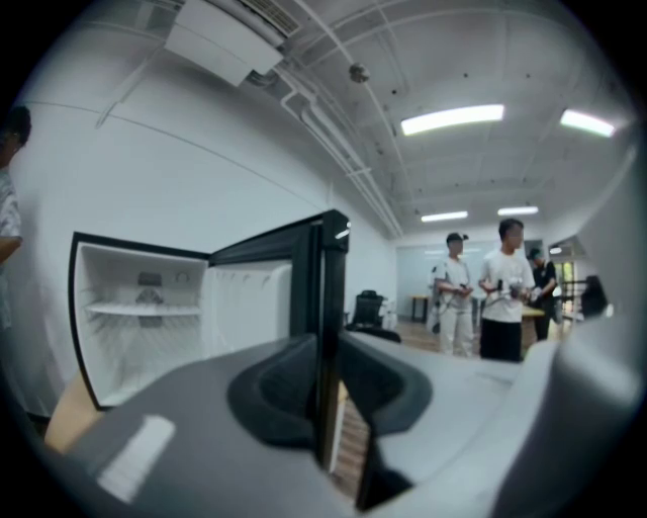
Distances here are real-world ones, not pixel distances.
From the spot at pixel x=329, y=320 to the spot at pixel x=418, y=179 it is 4.50 meters.
The spot at pixel x=242, y=139 has a depth from the camera of 1.15 meters.
Measured from the camera, the farther of the spot at pixel x=418, y=179 and the spot at pixel x=329, y=320 is the spot at pixel x=418, y=179.
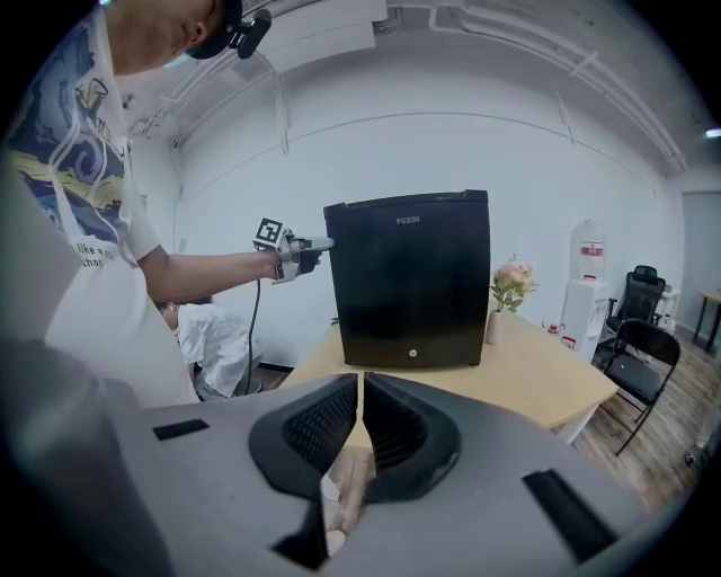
From the spot at pixel x=392, y=156 to the spot at pixel x=506, y=192 it is 0.86 meters.
The spot at pixel x=265, y=161 has a depth from the camera of 1.16 meters.
Measured from the camera, the farther of the spot at pixel x=506, y=192 and the spot at pixel x=481, y=409 is the spot at pixel x=506, y=192.
